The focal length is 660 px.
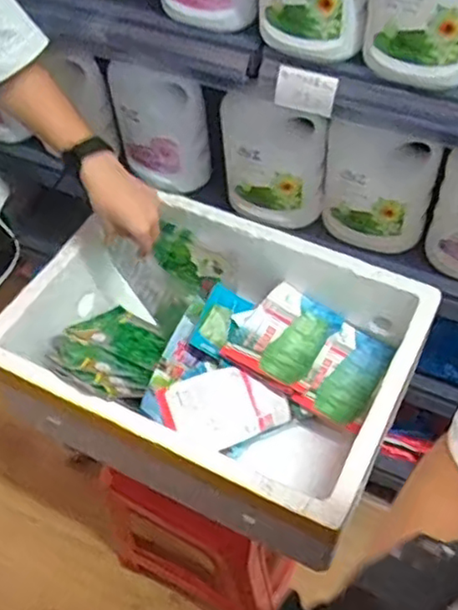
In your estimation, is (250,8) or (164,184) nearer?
(250,8)

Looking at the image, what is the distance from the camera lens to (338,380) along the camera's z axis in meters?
0.94

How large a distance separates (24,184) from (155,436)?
0.74 m

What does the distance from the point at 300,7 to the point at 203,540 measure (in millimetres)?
788

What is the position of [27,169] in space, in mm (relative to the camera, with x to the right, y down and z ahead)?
(-382, -258, 1272)

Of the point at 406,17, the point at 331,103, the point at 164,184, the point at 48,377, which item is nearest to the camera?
the point at 406,17

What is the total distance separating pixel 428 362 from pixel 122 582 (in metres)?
0.81

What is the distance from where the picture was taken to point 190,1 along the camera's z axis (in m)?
0.80

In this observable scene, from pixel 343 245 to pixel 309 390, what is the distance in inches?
9.64

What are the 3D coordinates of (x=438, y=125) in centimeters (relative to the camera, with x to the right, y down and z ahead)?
(23.5, -20.1, 73.3)

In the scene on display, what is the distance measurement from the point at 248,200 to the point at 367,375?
1.088ft

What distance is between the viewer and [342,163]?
3.059ft

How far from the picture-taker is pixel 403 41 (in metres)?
0.70

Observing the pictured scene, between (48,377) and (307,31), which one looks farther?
(48,377)

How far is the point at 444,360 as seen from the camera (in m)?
1.15

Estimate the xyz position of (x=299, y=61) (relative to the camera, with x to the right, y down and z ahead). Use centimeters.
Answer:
(8.3, -28.4, 76.9)

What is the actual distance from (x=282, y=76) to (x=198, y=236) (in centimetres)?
32.7

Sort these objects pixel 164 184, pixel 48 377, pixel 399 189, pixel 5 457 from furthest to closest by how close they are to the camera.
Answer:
pixel 5 457, pixel 164 184, pixel 399 189, pixel 48 377

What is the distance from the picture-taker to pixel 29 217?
1.38 meters

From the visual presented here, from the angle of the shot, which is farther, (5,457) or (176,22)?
(5,457)

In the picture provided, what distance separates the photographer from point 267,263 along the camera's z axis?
1.02 m

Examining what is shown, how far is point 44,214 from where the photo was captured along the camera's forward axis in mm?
1367

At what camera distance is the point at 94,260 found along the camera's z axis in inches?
41.31
